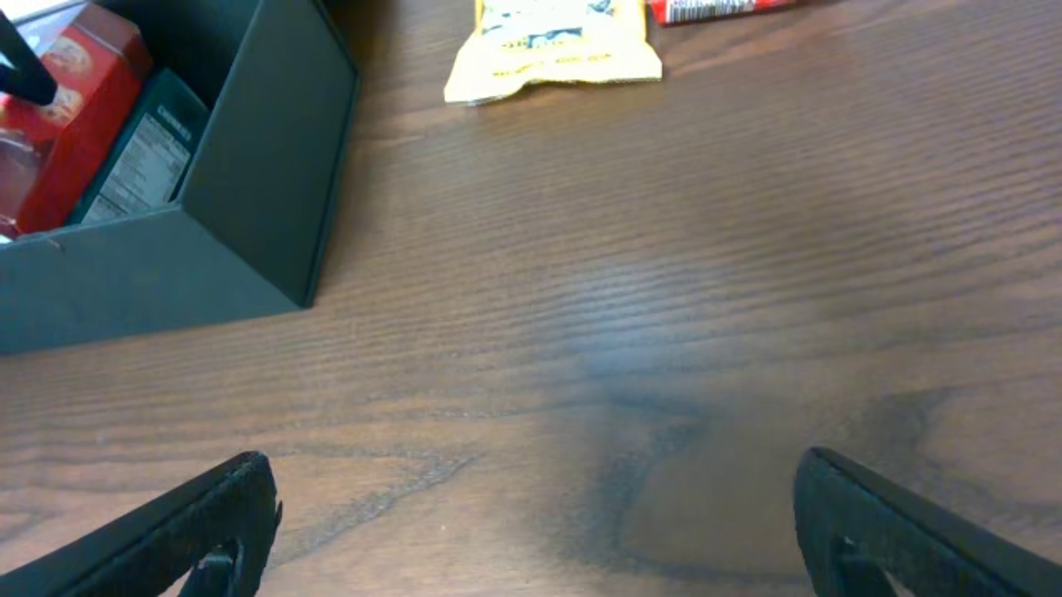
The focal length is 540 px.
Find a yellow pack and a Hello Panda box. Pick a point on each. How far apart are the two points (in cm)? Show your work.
Yellow pack: at (543, 40), depth ≈ 27.6 cm
Hello Panda box: at (57, 135), depth ≈ 26.8 cm
Offset across the image ≈ 25.0 cm
Depth offset = 27.6 - 26.8 = 0.8 cm
Total distance = √(offset across the image² + depth offset²) = √(25.0² + 0.8²) = 25.0 cm
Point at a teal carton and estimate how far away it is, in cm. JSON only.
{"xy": [135, 184], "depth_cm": 29.6}
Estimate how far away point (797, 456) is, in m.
0.171
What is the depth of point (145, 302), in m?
0.243
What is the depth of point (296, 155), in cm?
26.3
